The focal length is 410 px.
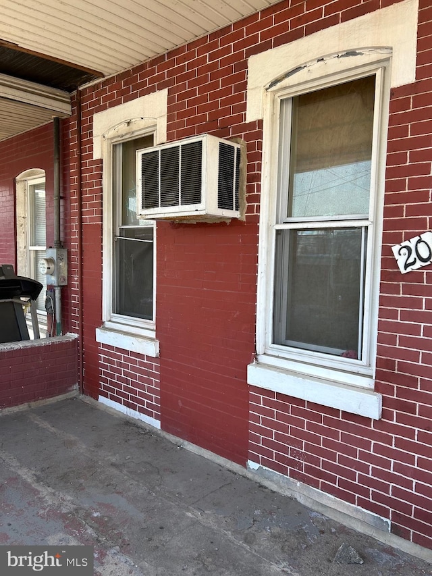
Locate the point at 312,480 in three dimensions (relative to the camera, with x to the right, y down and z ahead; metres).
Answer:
(0.70, 1.38, 2.97)

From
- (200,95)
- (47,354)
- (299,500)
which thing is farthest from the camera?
(47,354)

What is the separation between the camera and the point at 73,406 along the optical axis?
4785mm

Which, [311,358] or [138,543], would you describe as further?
[311,358]

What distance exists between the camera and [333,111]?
2.95 m

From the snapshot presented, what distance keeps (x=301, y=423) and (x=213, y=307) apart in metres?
1.17

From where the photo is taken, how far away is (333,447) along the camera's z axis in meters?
2.86

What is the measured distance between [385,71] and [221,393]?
2.65 meters

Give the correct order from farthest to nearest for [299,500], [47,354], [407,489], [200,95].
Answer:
1. [47,354]
2. [200,95]
3. [299,500]
4. [407,489]

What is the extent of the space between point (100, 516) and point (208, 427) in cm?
116

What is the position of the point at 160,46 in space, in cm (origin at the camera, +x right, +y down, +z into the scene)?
(-51, -221, 377)

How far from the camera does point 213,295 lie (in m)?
3.55

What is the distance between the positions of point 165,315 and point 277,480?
1.75 meters

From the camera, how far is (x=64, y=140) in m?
5.32

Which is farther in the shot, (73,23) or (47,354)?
(47,354)

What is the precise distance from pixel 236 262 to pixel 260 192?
1.92 ft

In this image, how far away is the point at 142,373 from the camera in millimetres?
4285

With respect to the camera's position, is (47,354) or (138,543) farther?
(47,354)

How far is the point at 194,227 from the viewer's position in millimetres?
3695

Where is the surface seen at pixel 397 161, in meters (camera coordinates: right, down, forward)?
(1.10, -0.77, 2.51)

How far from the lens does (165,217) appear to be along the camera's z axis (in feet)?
11.1

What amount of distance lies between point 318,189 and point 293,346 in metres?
1.19

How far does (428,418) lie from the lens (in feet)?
8.00
